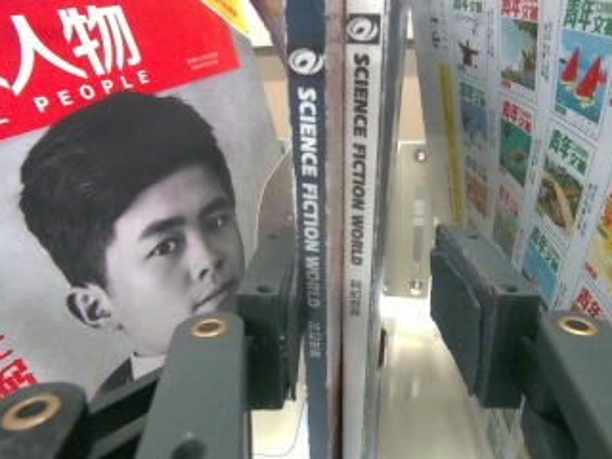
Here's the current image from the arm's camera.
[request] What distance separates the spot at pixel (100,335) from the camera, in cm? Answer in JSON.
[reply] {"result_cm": 20.8}
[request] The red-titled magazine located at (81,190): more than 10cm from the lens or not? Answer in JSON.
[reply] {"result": true}
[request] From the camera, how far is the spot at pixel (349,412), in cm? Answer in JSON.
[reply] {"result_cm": 10.5}
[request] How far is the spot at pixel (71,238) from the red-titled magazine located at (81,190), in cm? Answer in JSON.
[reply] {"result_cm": 2.2}
